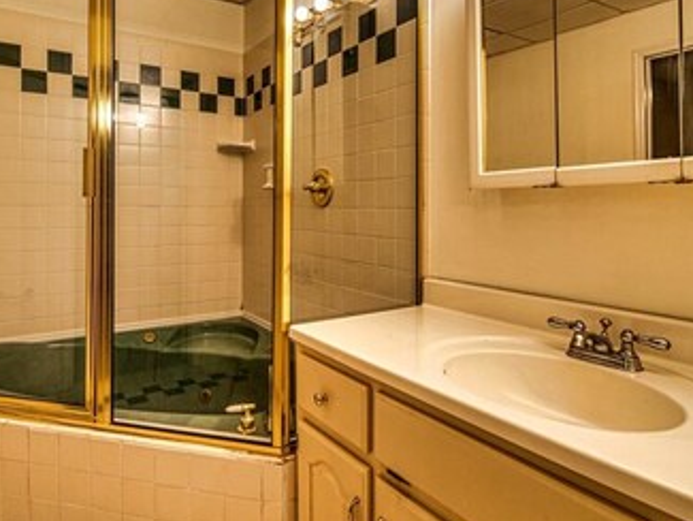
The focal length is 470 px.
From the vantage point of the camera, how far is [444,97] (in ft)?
4.82

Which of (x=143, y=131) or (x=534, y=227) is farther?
(x=143, y=131)

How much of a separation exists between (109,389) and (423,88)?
1388 millimetres

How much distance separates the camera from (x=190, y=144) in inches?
88.8

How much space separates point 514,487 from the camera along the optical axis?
2.47 feet

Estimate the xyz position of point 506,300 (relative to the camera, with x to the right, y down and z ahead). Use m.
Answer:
(0.41, 0.09, 1.31)

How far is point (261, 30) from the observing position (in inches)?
74.2

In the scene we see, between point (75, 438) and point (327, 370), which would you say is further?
point (75, 438)

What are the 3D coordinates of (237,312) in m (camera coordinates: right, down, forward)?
(-0.50, 0.22, 2.06)

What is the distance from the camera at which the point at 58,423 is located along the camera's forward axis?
1.41 meters

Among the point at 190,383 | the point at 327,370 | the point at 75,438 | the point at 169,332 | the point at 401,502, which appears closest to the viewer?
the point at 401,502

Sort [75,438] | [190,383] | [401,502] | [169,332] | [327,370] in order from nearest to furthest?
[401,502], [327,370], [75,438], [190,383], [169,332]

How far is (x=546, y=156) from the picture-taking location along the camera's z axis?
1.18m

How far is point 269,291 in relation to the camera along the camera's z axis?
142cm

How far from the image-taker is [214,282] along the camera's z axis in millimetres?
2283

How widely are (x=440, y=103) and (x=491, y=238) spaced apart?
1.53 feet

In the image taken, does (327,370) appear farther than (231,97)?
No

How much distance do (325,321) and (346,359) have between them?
12.6 inches

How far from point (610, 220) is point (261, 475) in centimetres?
107

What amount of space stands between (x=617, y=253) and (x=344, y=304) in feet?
2.49

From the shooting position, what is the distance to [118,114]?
158 cm

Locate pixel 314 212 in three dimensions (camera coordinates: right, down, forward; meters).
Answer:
(-0.12, -0.17, 1.52)

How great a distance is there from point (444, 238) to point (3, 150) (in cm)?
195
